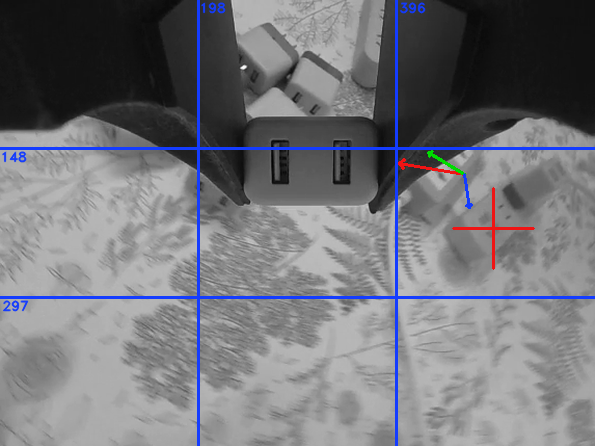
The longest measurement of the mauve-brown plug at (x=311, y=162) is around 1.5 inches.
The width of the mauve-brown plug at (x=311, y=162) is 1.0 inches.
